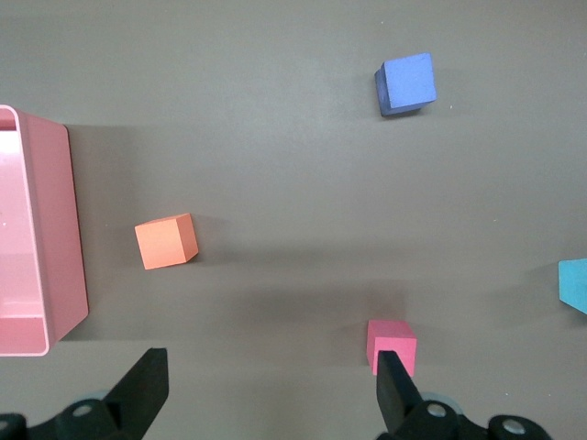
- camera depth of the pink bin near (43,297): 0.455 metres
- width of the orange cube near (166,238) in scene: 0.077 metres
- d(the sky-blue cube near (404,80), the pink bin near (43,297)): 0.538 metres
